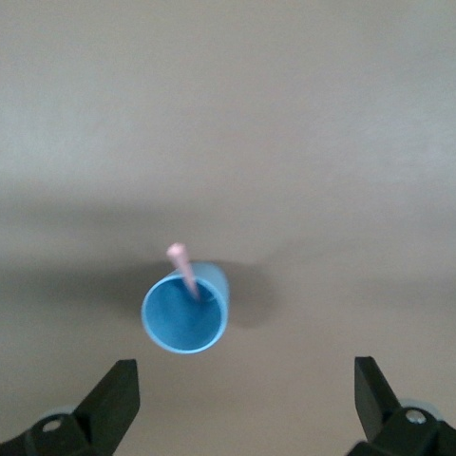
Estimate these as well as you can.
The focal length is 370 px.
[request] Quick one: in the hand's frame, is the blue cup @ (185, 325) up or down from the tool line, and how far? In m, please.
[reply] 0.07 down
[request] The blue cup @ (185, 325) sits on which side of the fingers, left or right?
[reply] left
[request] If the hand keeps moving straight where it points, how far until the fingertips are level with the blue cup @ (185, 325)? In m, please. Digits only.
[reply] 0.23
